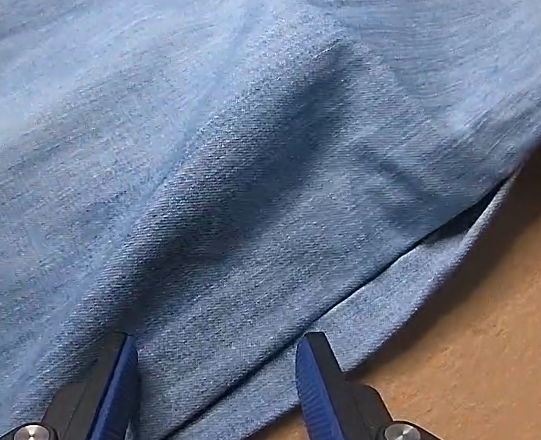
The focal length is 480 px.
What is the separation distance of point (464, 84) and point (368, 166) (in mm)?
54

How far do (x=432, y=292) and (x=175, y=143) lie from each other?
0.09 m

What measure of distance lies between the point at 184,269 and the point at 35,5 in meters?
0.15

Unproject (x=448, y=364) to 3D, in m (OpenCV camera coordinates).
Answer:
(0.050, 0.040, 0.123)

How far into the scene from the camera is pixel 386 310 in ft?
0.41

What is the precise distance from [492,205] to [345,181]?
0.05 meters

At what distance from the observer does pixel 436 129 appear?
13.7 cm

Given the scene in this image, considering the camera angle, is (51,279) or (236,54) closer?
(51,279)

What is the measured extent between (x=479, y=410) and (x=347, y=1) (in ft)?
0.46

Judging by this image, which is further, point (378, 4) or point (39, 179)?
point (378, 4)

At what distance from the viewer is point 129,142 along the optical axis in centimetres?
14.7

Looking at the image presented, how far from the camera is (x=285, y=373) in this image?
11.9 centimetres

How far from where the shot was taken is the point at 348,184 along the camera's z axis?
0.13 meters

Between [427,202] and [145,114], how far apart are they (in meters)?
0.09

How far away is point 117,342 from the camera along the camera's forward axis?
109mm

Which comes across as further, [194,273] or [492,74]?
[492,74]

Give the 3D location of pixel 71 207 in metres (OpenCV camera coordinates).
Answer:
(-0.060, -0.004, 0.136)

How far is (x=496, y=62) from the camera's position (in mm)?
157

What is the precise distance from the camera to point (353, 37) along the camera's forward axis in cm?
14.4

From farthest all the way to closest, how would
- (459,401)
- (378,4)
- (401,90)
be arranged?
(378,4), (401,90), (459,401)

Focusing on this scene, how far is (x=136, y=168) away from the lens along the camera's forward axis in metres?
0.14

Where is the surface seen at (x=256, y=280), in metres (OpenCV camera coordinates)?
(-0.004, 0.016, 0.125)

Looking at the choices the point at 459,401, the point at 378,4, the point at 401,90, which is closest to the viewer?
the point at 459,401
